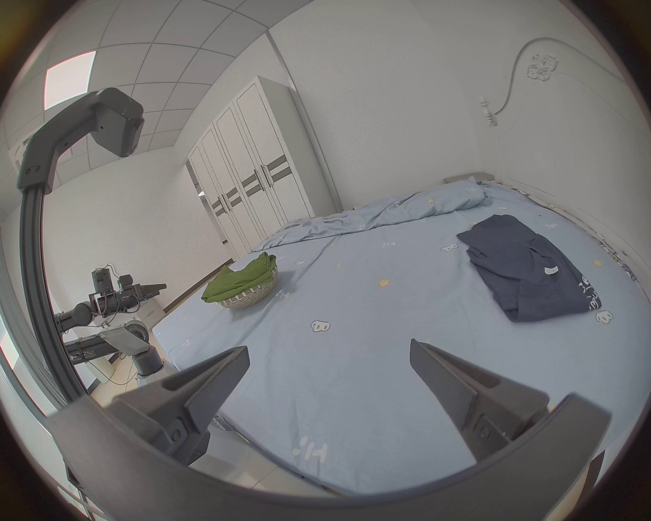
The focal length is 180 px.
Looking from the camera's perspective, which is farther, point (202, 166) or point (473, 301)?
point (202, 166)

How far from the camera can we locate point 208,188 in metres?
2.051

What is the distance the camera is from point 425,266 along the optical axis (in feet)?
1.451

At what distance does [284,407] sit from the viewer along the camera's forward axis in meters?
0.241

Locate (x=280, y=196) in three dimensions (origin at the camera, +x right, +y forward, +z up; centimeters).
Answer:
(-43.5, 167.6, 65.0)

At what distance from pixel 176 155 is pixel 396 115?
12.868 feet

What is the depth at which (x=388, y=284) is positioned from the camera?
44.4 centimetres

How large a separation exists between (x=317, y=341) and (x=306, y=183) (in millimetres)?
1517

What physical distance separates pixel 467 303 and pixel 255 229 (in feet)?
7.102

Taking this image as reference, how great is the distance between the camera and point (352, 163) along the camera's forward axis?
1693 millimetres

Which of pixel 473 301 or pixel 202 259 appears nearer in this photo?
pixel 473 301

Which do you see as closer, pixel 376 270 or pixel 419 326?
pixel 419 326

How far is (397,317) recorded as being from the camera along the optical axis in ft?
1.098

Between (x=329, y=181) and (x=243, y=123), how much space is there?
1111 millimetres

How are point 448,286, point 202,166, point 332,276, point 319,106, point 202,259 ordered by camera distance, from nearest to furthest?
point 448,286 < point 332,276 < point 319,106 < point 202,166 < point 202,259

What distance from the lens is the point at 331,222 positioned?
3.484 feet

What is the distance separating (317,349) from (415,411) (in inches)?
8.58

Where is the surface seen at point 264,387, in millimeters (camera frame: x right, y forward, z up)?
(-116, 289, -245)

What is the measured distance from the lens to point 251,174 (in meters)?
1.670

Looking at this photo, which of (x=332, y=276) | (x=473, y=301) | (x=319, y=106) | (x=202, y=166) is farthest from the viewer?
(x=202, y=166)

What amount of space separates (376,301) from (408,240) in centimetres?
33.4

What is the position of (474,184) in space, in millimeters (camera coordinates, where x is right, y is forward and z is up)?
(787, 695, 400)

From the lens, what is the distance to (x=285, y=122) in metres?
1.381
